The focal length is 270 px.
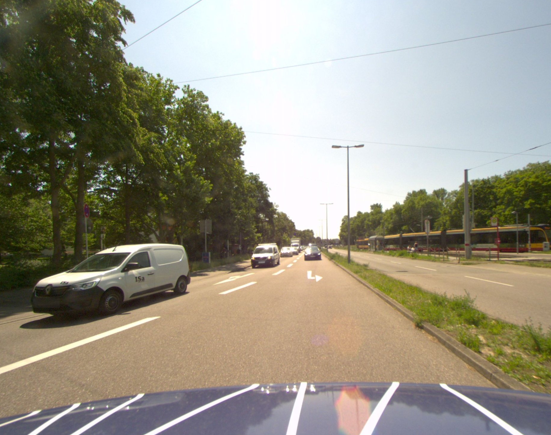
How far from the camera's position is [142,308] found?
27.1 ft

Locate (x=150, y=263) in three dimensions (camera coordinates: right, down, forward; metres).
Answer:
(-3.73, 1.42, 8.57)

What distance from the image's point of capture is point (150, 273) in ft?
27.5

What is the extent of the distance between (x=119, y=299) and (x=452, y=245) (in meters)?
43.3

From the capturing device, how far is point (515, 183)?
5118cm

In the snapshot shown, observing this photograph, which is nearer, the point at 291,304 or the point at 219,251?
the point at 291,304

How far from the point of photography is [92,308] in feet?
21.4

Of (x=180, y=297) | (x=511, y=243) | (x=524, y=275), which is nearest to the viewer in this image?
(x=180, y=297)

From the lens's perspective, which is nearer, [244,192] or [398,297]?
[398,297]

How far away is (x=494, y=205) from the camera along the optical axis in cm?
5363

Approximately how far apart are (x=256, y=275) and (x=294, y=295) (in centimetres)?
740

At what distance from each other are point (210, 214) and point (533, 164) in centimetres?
8766

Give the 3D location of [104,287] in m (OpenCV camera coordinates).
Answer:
(-4.10, 1.71, 6.91)

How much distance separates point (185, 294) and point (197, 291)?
1154 mm

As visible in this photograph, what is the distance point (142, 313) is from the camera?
24.7ft

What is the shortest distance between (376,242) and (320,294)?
133 ft

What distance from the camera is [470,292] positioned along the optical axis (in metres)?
8.12

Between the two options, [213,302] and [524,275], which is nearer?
[213,302]

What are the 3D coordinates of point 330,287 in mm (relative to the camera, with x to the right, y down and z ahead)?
(2150, 2713, 10100)

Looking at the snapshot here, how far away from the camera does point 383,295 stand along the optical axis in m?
7.51

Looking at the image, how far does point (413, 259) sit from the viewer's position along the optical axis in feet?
86.3

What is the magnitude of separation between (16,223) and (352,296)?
3757 centimetres

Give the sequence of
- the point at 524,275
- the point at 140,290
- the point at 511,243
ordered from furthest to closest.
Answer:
the point at 511,243 > the point at 524,275 > the point at 140,290
